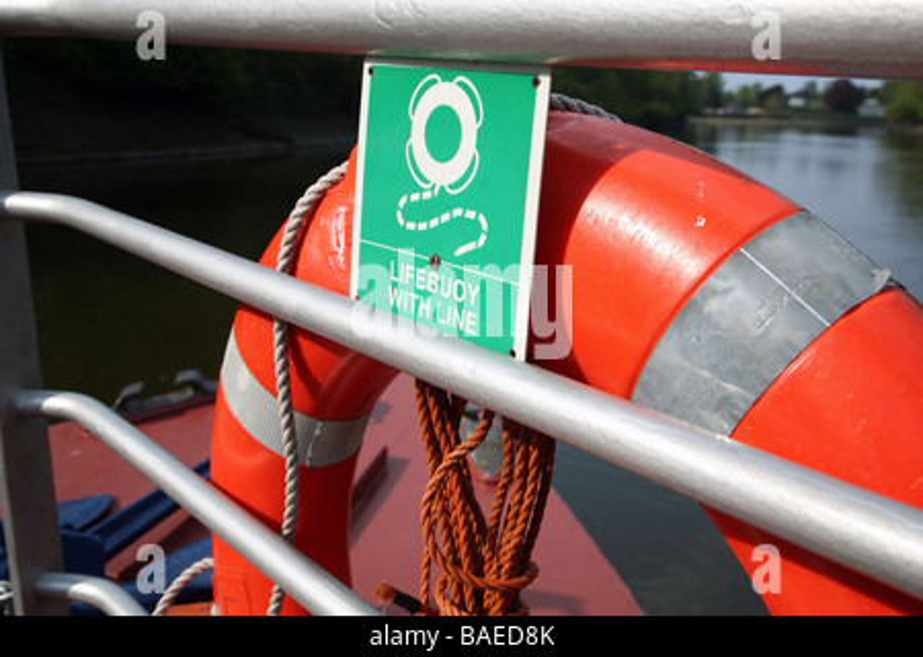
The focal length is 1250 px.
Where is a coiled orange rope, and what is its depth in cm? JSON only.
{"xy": [462, 522], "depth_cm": 140.3}
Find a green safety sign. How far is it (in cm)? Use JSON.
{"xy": [450, 196], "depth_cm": 124.8}
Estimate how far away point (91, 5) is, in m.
1.517
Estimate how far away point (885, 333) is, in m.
1.091
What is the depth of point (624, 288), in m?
1.181
